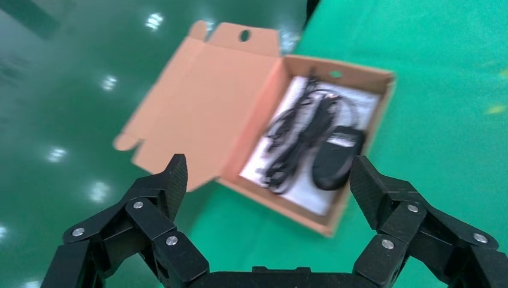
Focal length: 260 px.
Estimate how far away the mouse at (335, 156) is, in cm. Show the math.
Physical span ≈ 9.8 cm
Endpoints: (321, 188), (350, 127)
Apparent span = sqrt((350 - 321)^2 + (188 - 127)^2) = 68 px
Depth = focal length * physical span / apparent span = 260 * 9.8 / 68 = 37.5 cm
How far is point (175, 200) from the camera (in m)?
0.135
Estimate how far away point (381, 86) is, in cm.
38.8
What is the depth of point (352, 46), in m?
0.445
